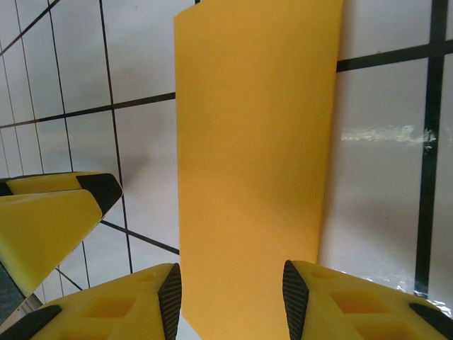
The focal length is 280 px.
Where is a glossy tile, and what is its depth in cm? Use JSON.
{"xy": [146, 127], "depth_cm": 18.8}
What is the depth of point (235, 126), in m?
0.137
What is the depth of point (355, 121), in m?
0.101
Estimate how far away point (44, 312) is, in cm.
6.2
